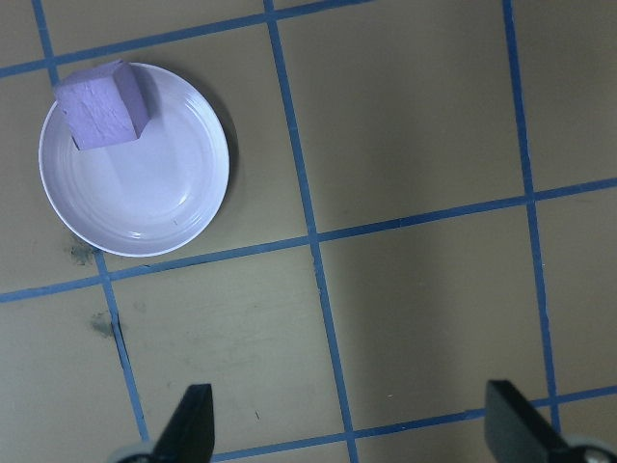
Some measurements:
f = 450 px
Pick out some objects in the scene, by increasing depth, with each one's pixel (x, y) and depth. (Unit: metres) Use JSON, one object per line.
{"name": "purple block", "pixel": [103, 105], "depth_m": 0.410}
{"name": "white plate", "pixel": [152, 194], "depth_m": 0.490}

